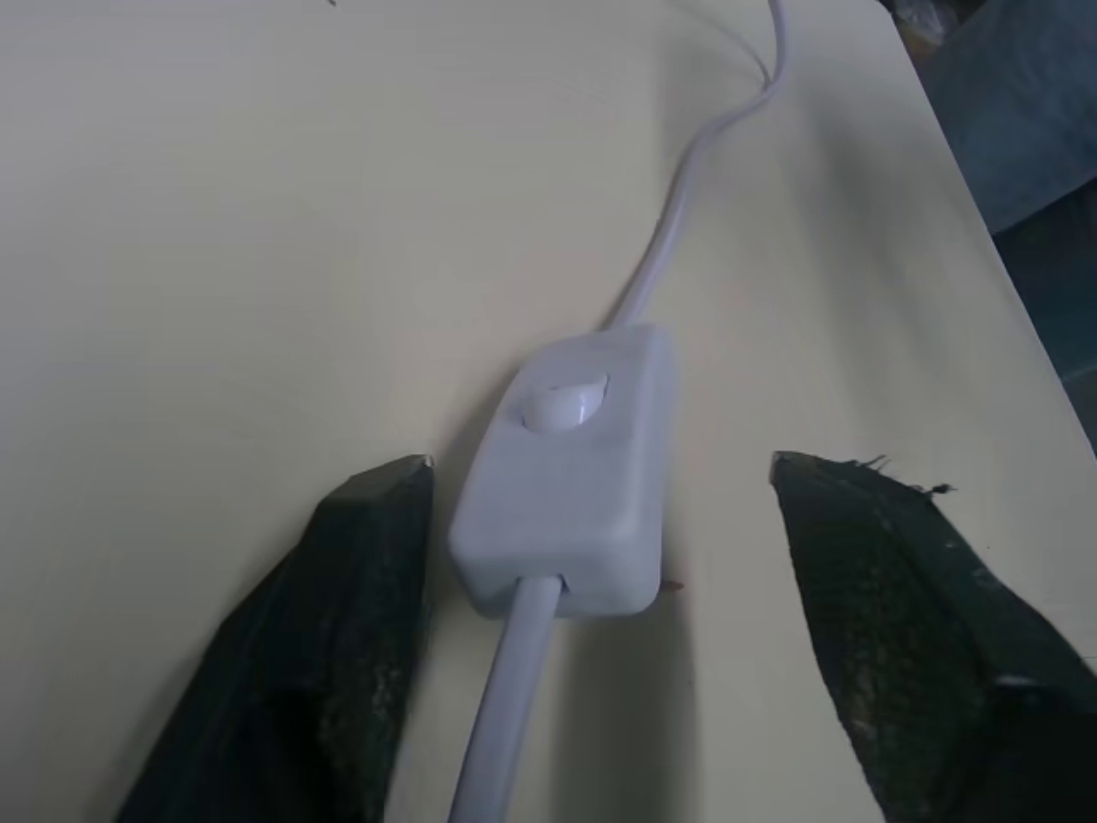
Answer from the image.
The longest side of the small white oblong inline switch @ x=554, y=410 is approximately 0.012 metres.
